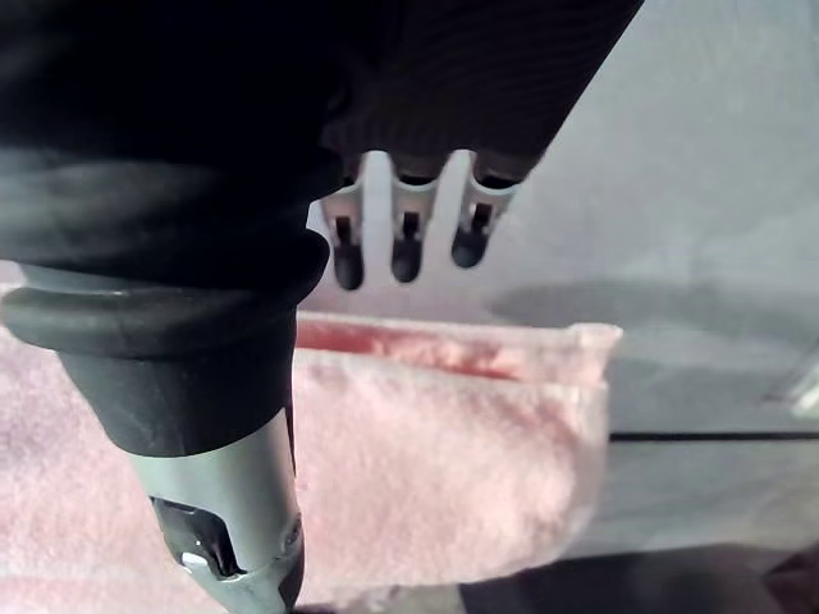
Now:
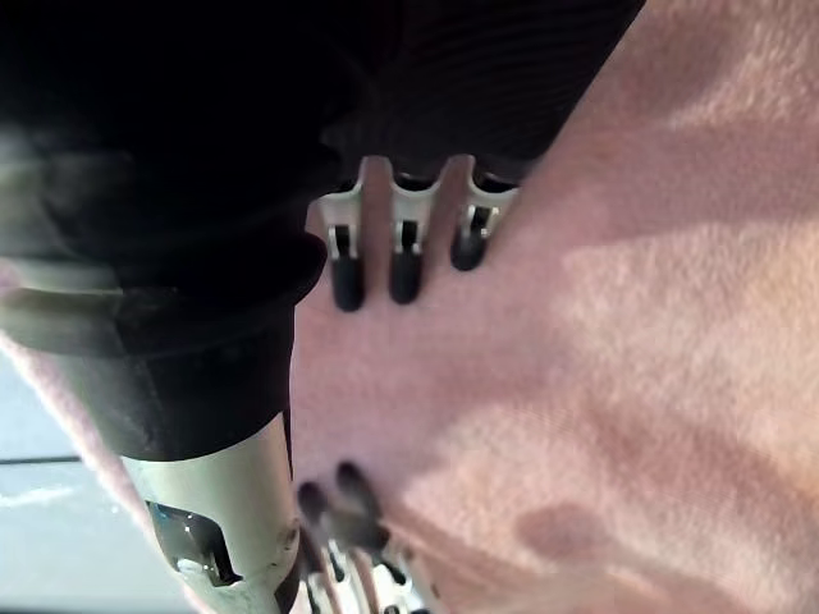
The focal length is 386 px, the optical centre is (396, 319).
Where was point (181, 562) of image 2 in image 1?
on the gripper
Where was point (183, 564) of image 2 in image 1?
on the gripper
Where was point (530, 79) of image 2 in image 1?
on the gripper
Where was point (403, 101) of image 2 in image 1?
on the gripper
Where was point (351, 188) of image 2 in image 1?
on the gripper
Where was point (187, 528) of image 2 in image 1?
on the gripper
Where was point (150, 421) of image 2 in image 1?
on the gripper
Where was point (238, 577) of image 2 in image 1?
on the gripper
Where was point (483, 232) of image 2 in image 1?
on the gripper
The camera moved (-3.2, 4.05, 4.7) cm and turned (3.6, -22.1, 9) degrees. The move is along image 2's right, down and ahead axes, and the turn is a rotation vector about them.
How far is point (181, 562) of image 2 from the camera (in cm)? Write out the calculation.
Same point in image 1: it moves with the camera, so can't triangulate
Estimated depth ≈ 8.3 cm
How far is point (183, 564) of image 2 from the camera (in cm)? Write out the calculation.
Same point in image 1: it moves with the camera, so can't triangulate
Estimated depth ≈ 8.3 cm
